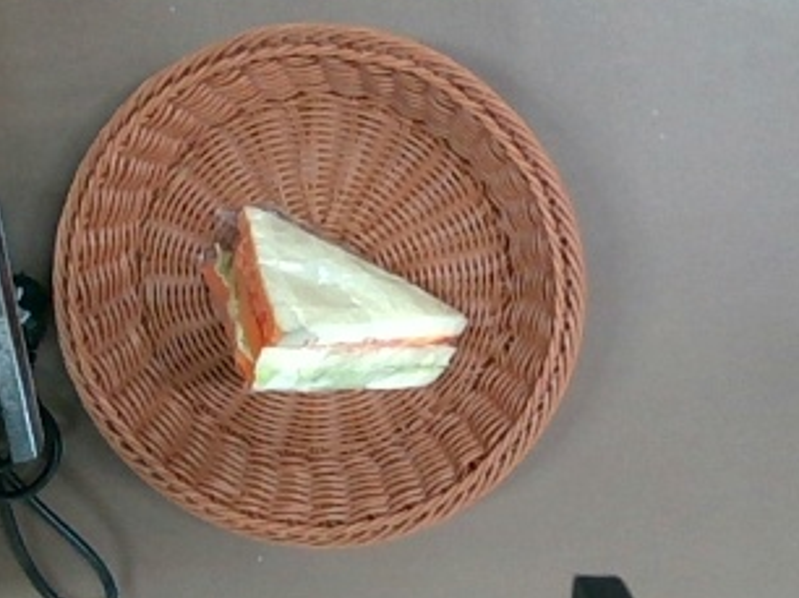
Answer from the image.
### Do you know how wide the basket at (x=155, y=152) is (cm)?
28.9

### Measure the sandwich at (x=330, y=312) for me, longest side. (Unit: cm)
13.7

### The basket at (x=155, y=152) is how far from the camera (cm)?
56.9

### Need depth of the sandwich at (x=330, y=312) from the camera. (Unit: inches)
19.9

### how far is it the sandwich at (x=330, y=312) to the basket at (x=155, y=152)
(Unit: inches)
5.8

